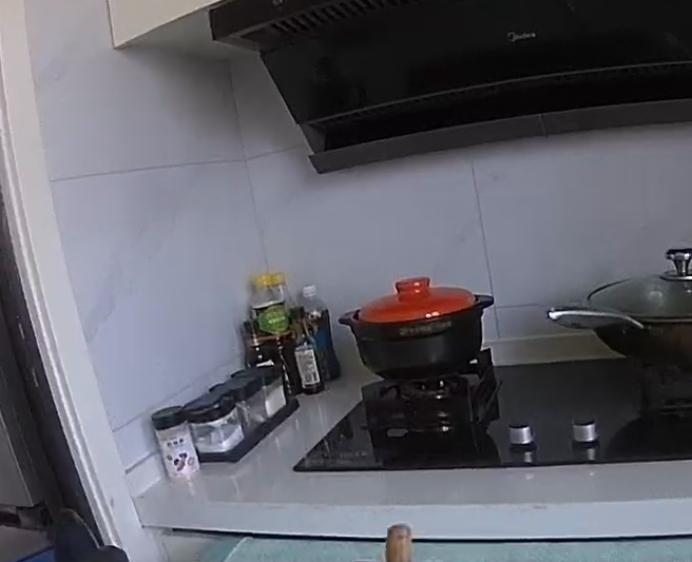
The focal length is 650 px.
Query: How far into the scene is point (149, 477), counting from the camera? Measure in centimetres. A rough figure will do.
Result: 99 cm
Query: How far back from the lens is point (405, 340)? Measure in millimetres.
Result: 994 mm
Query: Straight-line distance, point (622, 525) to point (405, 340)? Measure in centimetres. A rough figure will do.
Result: 45 cm
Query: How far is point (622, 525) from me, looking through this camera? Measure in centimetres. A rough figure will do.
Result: 66 cm
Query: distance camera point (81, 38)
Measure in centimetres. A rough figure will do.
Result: 98 cm
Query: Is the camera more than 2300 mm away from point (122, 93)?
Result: No
